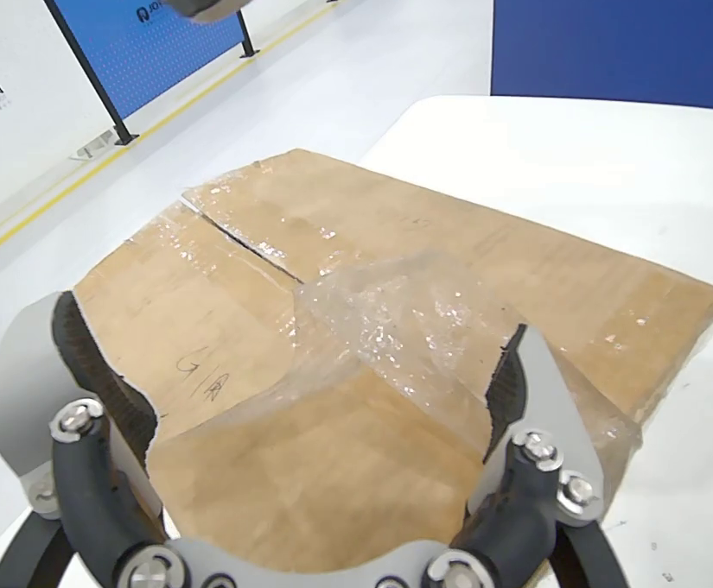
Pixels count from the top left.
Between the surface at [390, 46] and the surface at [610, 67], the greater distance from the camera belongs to the surface at [390, 46].
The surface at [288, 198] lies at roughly 0.30m from the camera.
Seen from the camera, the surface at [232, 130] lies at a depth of 2.48m.
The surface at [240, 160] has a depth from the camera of 2.16m.
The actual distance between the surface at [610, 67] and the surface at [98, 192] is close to 2.48m.
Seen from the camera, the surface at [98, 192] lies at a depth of 2.28m.
